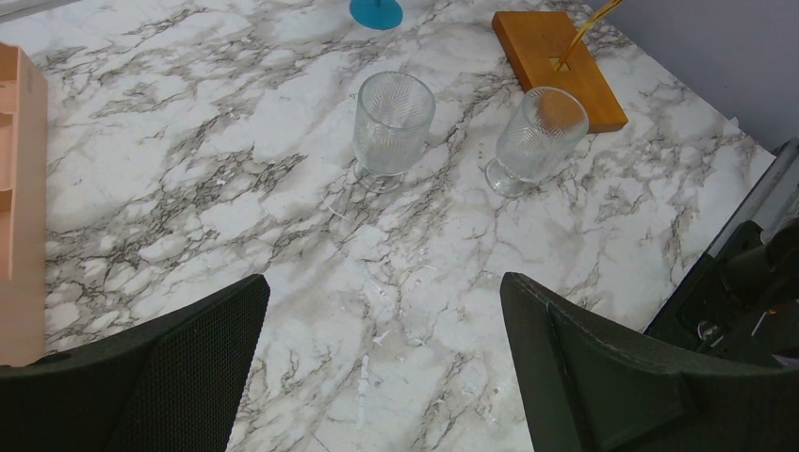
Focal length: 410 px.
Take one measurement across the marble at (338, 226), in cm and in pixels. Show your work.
Physical size ~ 74.0 cm
Edge pixels: (48, 226), (721, 226)
Apparent size = 721 - 48 = 673 px
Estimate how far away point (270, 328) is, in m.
0.36
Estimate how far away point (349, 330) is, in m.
0.37
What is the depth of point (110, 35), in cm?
46.4
